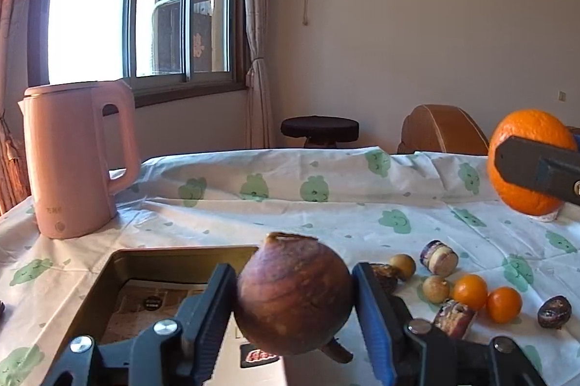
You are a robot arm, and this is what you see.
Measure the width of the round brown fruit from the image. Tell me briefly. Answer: Best guess: 4.3 centimetres.
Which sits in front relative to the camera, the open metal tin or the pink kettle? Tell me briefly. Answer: The open metal tin.
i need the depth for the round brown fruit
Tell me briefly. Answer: Somewhere near 9.2 centimetres.
